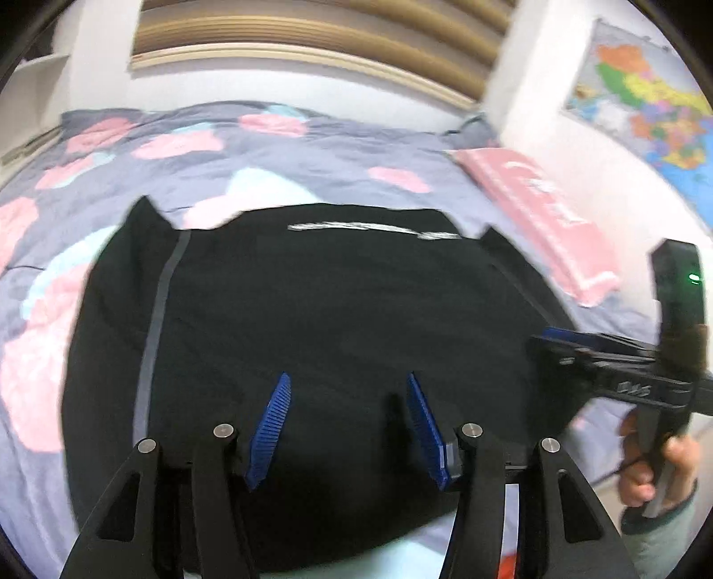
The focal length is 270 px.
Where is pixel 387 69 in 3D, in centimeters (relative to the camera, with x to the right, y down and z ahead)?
(13.0, -85.6, 73.4)

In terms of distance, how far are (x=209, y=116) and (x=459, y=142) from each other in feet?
3.150

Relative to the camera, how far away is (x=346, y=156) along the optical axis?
26.35 inches

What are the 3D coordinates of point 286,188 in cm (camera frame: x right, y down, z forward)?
(-12.0, -21.3, 46.9)

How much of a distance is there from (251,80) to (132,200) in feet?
2.300

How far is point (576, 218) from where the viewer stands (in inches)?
22.95

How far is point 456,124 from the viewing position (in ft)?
3.223

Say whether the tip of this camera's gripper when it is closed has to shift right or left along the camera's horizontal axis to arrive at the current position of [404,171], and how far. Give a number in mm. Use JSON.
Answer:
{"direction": "right", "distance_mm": 147}

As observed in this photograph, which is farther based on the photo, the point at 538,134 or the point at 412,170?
the point at 538,134

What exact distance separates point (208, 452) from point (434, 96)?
4.149 ft

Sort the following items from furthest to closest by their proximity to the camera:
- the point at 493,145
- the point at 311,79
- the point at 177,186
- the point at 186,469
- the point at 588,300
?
the point at 493,145
the point at 311,79
the point at 588,300
the point at 177,186
the point at 186,469

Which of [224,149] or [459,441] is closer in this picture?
[459,441]

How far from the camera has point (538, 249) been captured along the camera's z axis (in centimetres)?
60.5

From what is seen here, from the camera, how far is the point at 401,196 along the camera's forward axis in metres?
0.570

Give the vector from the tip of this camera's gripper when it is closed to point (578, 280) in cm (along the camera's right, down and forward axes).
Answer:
(55.8, -9.0, 37.5)

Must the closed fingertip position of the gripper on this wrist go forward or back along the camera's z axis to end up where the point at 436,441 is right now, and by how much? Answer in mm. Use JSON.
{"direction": "back", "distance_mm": 56}

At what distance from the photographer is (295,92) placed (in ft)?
2.523

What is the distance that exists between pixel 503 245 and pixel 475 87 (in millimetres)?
990

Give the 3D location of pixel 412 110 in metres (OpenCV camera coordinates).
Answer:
(0.250, -0.793, 0.914)

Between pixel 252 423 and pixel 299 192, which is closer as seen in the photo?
pixel 252 423

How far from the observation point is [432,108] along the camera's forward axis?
916 mm

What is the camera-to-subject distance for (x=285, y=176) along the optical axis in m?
0.504

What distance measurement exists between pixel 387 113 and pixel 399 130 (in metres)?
0.097

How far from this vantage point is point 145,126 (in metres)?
0.565

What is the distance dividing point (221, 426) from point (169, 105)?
112.5 centimetres

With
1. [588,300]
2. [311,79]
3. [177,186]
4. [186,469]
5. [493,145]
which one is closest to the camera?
[186,469]

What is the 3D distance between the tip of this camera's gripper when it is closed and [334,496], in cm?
6.4
